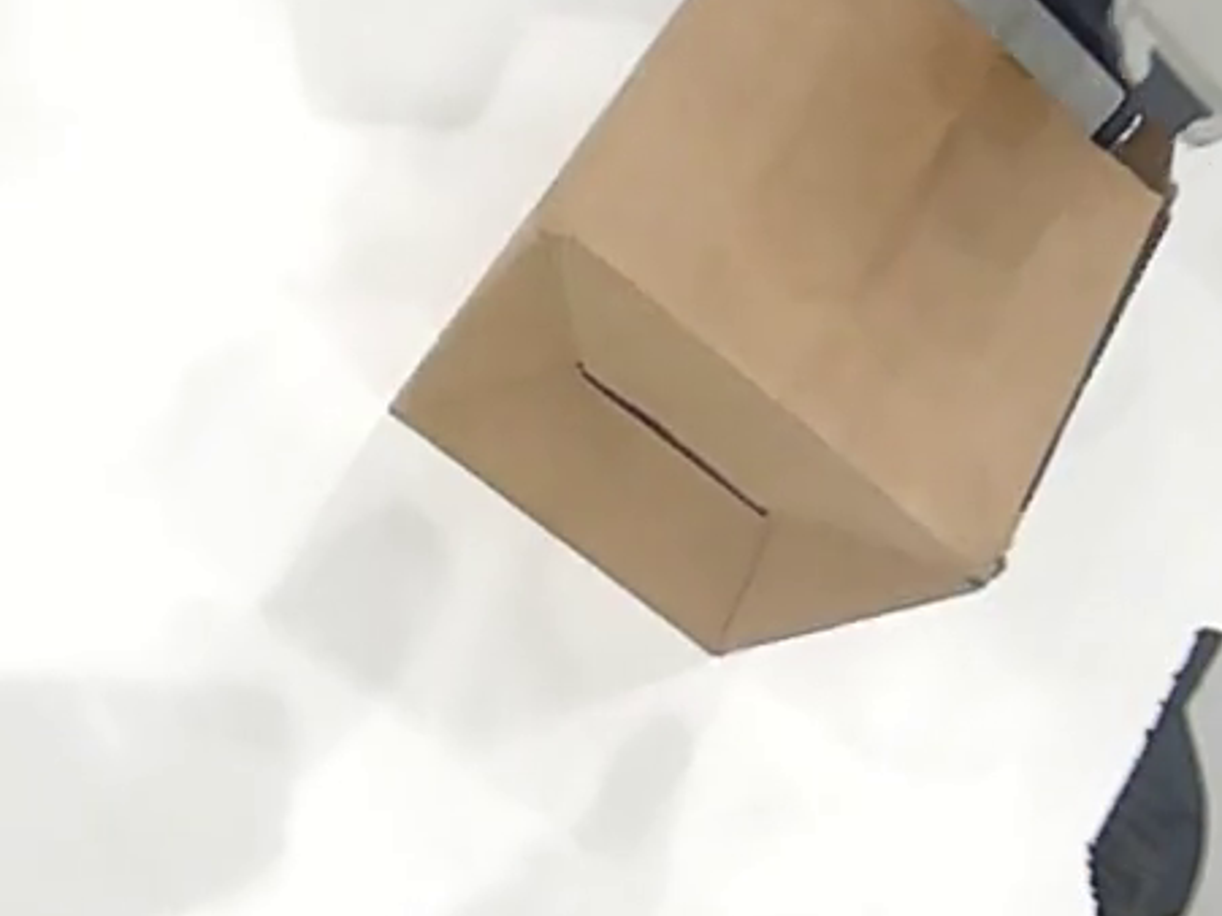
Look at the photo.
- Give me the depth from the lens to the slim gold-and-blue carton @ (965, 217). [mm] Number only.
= not visible
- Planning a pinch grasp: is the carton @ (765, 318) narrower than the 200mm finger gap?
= yes
